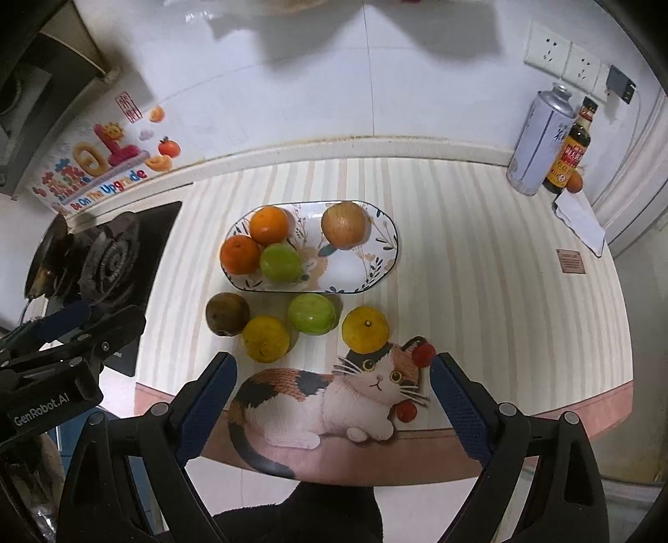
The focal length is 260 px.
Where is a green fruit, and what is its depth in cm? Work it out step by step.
Position in the image: (312, 313)
Edge pixels: (287, 314), (335, 314)
Span in the image = 335 - 287 = 48 px
True span: about 6.0 cm
Distance from the camera = focal length * true span / span in the image = 260 * 6.0 / 48 = 32.5 cm
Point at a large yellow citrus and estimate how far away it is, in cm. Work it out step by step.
Position in the image: (365, 328)
Edge pixels: (343, 340), (386, 319)
Span in the image = sqrt((386 - 343)^2 + (340 - 319)^2) = 48 px
True span: about 5.6 cm
Distance from the camera = focal length * true span / span in the image = 260 * 5.6 / 48 = 30.3 cm
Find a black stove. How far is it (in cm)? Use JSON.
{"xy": [110, 262], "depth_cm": 46.0}
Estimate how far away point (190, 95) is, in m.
0.324
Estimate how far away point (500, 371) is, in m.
0.291
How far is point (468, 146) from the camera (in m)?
0.410
